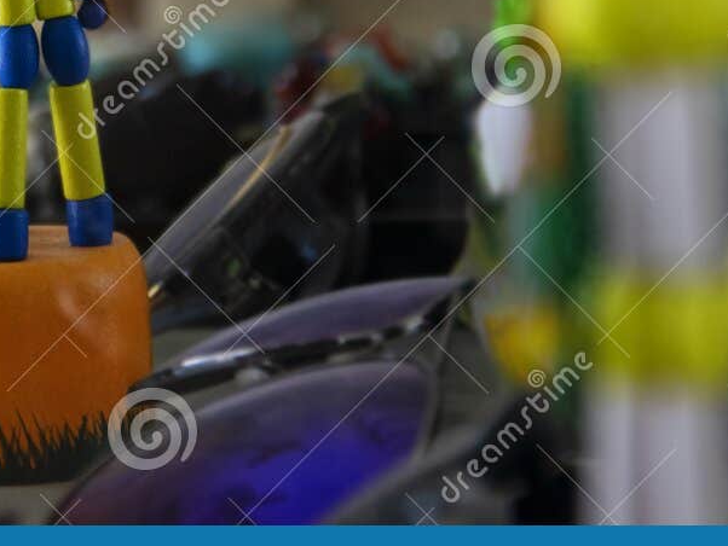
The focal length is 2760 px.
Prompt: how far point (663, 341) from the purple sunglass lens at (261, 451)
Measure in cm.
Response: 8.3 cm

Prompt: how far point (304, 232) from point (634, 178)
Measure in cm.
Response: 15.1 cm

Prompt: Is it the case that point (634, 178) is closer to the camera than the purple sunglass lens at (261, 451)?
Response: Yes

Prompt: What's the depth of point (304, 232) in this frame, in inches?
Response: 18.0 in

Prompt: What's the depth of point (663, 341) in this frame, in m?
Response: 0.305 m

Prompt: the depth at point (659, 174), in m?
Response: 0.307 m

